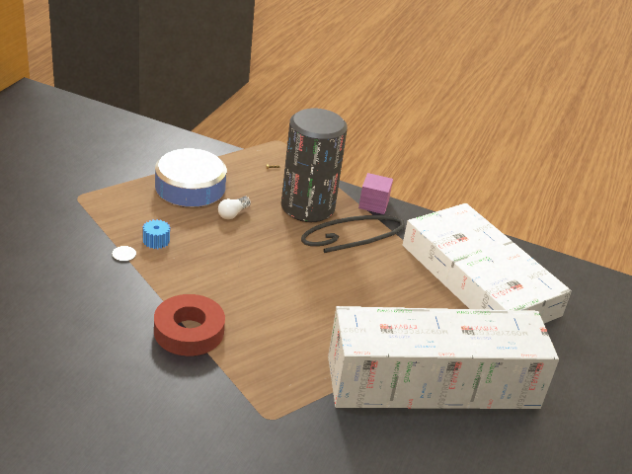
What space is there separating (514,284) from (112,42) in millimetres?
1679

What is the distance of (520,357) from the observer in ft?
2.722

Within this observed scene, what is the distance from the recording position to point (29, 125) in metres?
1.183

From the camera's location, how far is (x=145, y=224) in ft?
3.311

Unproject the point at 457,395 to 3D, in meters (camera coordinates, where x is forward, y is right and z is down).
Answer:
(0.852, 0.133, 0.149)

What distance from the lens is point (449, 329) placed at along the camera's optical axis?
850 mm

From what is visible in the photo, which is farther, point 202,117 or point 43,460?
point 202,117

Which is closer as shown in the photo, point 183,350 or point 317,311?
point 183,350

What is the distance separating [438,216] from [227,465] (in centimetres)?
41.3

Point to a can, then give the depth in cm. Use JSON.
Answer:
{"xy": [190, 178], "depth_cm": 106.4}

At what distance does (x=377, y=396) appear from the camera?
84.2 cm

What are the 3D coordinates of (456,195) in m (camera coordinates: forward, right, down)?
(2.676, 0.415, -0.124)

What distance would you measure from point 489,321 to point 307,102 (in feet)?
7.346

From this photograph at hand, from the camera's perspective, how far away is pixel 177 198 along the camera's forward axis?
1.065 metres

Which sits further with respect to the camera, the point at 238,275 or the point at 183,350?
the point at 238,275

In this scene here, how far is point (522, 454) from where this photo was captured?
827mm

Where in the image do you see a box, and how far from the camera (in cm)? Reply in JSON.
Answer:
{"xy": [439, 358], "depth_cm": 82.0}

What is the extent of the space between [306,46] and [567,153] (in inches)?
41.27

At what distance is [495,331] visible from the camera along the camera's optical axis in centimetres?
85.5
